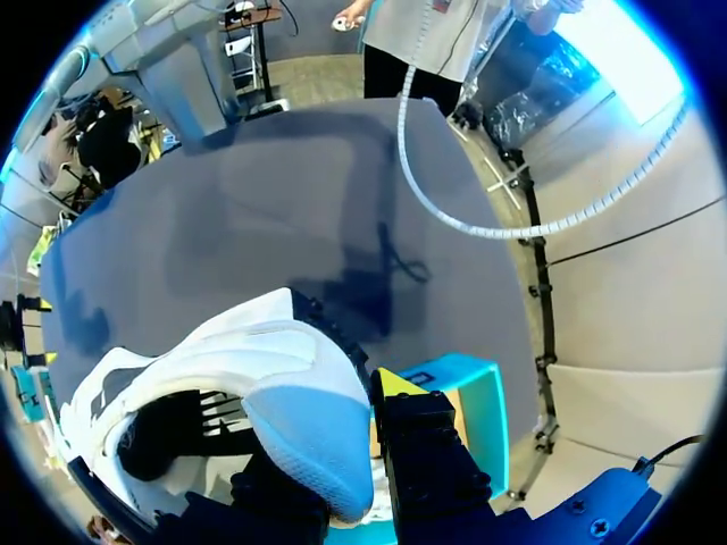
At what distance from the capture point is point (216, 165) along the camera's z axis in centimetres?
42.9

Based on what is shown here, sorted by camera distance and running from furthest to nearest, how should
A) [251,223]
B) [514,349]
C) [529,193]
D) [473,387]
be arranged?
[529,193] → [514,349] → [251,223] → [473,387]

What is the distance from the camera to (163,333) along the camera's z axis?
0.355 metres

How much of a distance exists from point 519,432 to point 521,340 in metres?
0.255

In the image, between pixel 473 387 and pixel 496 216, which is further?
pixel 496 216

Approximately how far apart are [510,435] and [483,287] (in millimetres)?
392

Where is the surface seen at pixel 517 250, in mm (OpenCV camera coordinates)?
(1091, -195, 1426)

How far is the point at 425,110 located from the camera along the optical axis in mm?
538

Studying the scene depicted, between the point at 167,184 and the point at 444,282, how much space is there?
67.2cm

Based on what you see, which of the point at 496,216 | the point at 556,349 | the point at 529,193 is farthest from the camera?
the point at 529,193

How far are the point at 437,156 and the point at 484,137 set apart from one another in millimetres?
1620

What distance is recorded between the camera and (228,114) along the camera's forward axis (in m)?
0.716

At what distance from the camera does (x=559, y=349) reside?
115.7 cm

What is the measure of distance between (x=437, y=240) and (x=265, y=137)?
45.1cm

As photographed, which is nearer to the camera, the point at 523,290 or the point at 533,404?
the point at 533,404

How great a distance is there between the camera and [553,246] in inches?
49.19

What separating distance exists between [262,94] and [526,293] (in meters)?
2.444

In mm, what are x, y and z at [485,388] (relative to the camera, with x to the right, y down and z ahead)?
(198, 177, 319)

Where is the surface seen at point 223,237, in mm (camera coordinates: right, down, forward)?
(-268, -78, 407)

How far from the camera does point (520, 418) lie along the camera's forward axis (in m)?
0.428

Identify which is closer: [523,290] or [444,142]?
[444,142]

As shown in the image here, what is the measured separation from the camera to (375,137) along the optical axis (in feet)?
1.615

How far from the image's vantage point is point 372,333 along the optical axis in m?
0.417
